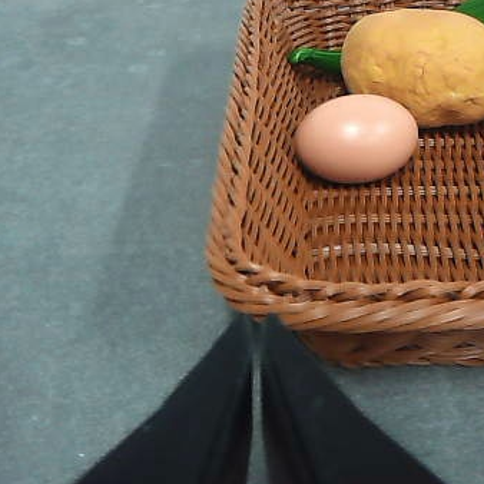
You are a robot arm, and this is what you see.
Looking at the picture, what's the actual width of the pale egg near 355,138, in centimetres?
Around 5.9 centimetres, I'd say.

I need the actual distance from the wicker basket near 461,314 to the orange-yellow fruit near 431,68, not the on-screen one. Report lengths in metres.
Close to 0.168 metres.

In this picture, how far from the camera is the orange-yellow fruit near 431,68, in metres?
Maybe 0.326 metres.

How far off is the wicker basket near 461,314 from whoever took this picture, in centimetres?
Roughly 19.1 centimetres from the viewpoint.

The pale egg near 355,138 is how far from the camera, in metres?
I'd say 0.304 metres.

